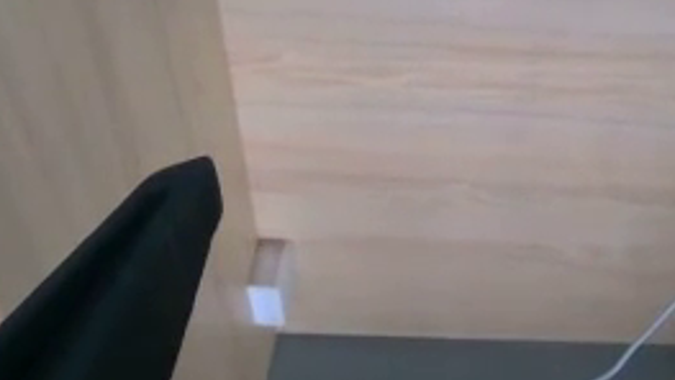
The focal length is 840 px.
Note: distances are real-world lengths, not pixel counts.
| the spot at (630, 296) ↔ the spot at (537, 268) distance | 14 centimeters |
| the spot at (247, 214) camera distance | 109 centimeters |
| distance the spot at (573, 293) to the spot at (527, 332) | 11 centimeters |
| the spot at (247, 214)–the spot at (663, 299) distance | 57 centimeters |
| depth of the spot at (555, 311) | 119 centimeters |
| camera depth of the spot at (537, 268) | 114 centimeters |
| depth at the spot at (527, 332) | 123 centimeters |
